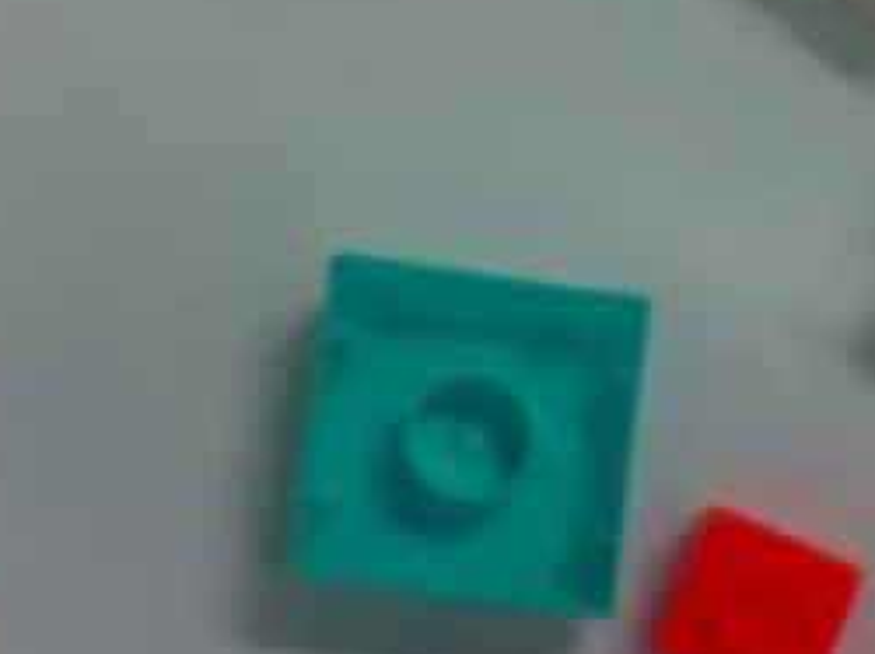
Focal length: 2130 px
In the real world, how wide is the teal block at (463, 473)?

1.2 inches

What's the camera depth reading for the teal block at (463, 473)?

8.2 inches

